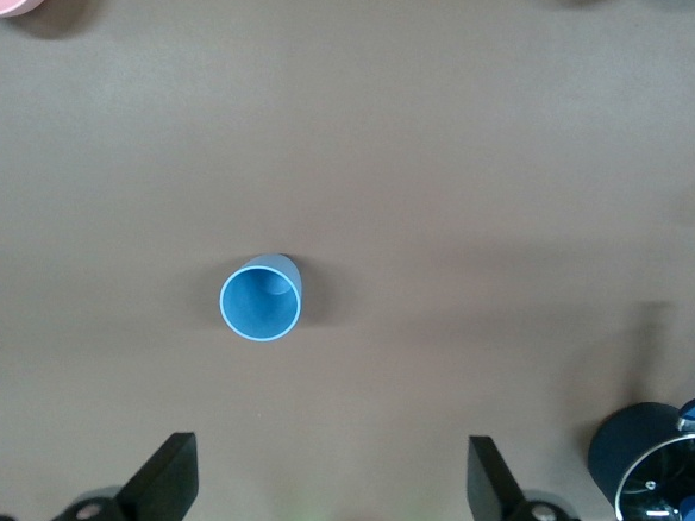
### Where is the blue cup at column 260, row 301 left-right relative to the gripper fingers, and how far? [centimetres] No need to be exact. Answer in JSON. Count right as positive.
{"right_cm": -11}

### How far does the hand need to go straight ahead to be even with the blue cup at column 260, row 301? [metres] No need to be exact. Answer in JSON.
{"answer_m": 0.37}

